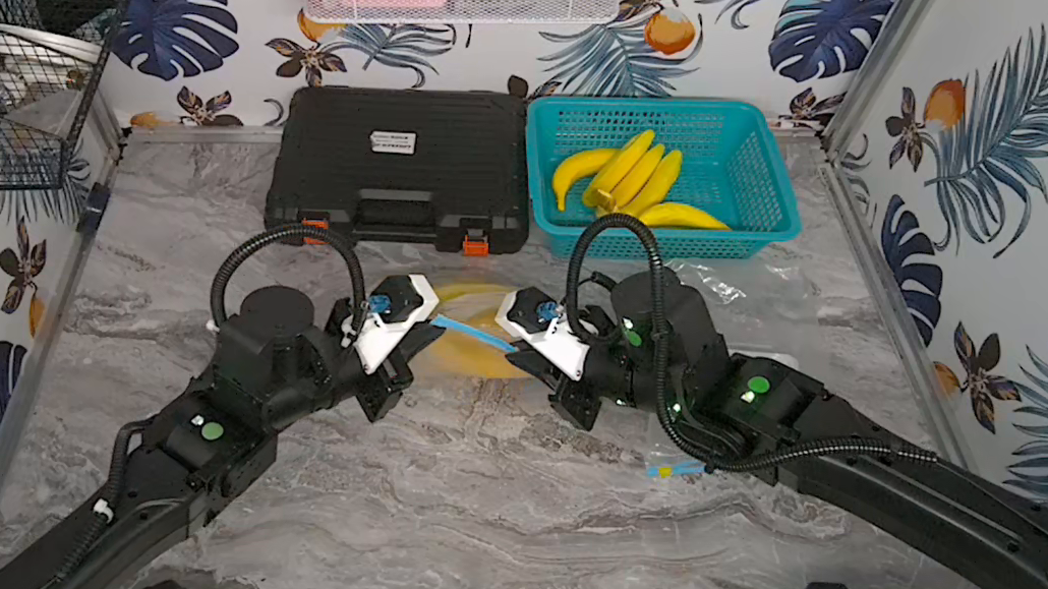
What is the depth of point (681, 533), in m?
0.850
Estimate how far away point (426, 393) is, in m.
0.950
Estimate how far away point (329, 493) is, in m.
0.877
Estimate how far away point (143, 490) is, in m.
0.523
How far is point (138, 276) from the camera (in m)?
1.072
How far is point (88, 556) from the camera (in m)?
0.481
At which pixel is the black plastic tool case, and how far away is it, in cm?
(385, 167), 110.0 cm
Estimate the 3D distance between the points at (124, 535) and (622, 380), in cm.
40.0
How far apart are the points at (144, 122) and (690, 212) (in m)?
0.888
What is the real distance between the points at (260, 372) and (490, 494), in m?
0.418
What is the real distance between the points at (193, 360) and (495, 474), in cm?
41.2
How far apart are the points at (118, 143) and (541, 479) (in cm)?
85.8
